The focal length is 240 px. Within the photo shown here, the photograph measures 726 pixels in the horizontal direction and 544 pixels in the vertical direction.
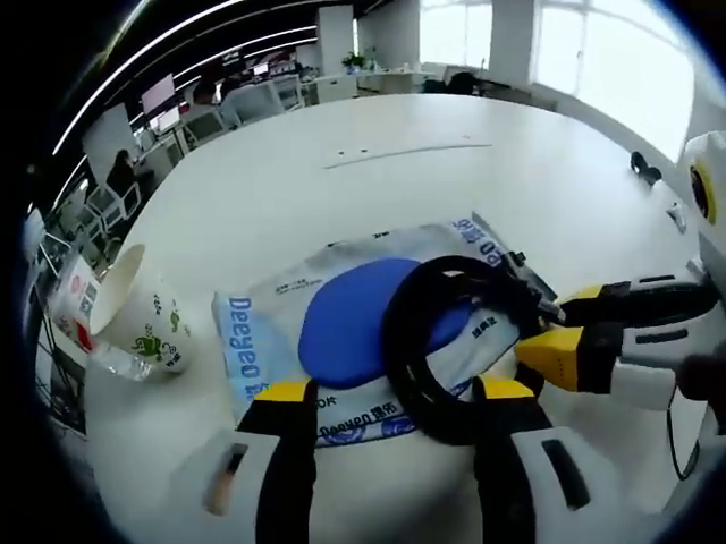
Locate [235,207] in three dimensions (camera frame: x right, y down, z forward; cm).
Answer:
(-19.2, -9.1, 25.0)

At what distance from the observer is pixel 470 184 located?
258 mm

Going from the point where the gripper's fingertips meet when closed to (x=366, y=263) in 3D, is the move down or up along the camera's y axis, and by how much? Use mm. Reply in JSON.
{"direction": "up", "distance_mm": 62}

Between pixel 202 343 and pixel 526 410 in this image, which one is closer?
pixel 526 410

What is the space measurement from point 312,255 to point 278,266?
0.118 feet

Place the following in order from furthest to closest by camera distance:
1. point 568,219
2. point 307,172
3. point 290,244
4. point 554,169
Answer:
point 554,169 → point 307,172 → point 568,219 → point 290,244

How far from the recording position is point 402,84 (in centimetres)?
238.7

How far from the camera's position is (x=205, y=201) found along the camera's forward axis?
0.903 ft

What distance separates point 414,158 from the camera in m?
0.303

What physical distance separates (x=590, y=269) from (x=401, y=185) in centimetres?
22.4

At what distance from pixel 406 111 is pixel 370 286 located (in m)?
0.555

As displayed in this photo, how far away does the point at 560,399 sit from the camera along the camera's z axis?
110 millimetres

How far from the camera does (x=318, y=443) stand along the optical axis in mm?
103

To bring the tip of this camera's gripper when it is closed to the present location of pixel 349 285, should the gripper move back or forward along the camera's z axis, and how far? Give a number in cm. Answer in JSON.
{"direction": "forward", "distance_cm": 3.1}

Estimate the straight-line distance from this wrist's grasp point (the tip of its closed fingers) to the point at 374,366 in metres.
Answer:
0.005

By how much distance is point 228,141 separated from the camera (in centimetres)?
50.0

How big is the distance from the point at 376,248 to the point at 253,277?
0.105 meters

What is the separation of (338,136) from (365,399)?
16.69 inches

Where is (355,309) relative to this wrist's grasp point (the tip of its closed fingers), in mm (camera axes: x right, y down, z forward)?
(-16, -32, 20)

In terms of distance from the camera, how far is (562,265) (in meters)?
0.178

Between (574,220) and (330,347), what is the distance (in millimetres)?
300

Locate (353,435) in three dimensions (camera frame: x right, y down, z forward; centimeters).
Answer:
(-1.8, 8.2, 10.6)

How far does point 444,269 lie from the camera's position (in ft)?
0.486

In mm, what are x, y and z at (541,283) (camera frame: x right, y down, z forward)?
(106, 3, 141)

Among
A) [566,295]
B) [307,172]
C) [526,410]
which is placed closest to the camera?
[526,410]

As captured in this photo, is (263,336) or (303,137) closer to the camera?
(263,336)

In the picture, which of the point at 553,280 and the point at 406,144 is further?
the point at 406,144
